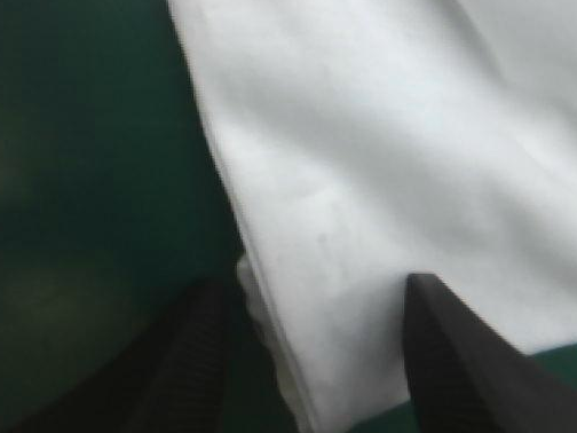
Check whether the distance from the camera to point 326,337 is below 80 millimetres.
No
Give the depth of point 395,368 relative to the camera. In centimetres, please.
It's about 13 centimetres away.
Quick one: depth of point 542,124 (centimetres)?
Maybe 12 centimetres.
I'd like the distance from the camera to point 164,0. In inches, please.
Roughly 4 inches.
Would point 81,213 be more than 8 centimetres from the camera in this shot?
Yes
